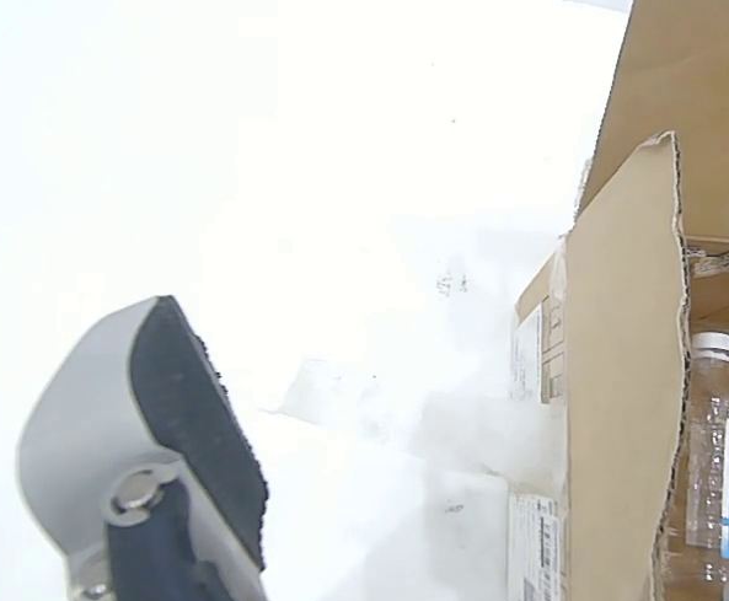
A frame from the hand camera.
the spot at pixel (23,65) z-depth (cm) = 50.9
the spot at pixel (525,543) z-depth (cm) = 33.4
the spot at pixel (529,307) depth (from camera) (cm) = 37.9
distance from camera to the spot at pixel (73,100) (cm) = 50.1
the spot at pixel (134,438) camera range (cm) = 9.1
